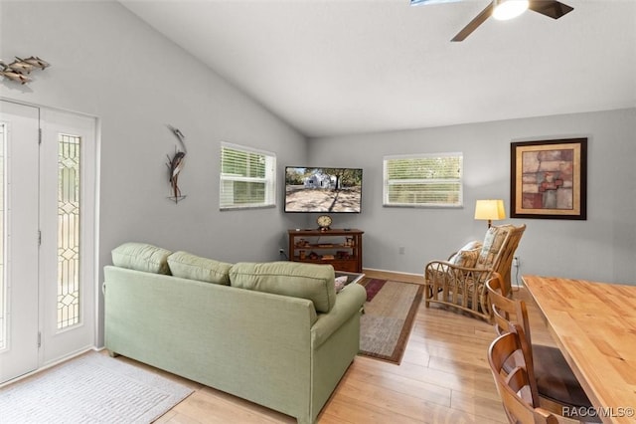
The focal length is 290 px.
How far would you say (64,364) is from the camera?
2.27 metres

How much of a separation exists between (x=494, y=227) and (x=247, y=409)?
3129mm

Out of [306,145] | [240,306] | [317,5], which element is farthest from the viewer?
[306,145]

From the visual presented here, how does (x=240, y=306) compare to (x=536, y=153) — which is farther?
(x=536, y=153)

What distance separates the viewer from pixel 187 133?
10.8 feet

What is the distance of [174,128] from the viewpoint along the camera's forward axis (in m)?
3.14

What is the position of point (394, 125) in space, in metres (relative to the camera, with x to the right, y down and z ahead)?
(1.30, -1.47, 4.92)

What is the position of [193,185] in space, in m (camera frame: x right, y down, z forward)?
(-1.48, -0.31, 3.41)

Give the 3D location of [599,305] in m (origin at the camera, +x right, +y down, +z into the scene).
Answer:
(1.40, 0.46, 1.42)

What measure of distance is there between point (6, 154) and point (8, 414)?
1.67m

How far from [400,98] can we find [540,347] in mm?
3304

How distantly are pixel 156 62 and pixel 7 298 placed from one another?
242 cm

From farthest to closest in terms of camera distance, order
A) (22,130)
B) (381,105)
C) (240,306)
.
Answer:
(381,105) → (22,130) → (240,306)

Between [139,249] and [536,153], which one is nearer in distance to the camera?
[139,249]

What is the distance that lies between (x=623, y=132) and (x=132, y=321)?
605cm

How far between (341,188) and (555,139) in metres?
3.20

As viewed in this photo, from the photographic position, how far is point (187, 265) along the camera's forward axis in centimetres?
202

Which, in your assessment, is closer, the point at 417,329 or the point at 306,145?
the point at 417,329

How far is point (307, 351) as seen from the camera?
159 centimetres

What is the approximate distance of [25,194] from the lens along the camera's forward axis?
82.7 inches

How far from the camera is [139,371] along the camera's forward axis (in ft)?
7.12

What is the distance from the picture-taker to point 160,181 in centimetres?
302

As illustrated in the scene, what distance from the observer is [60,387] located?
78.4 inches
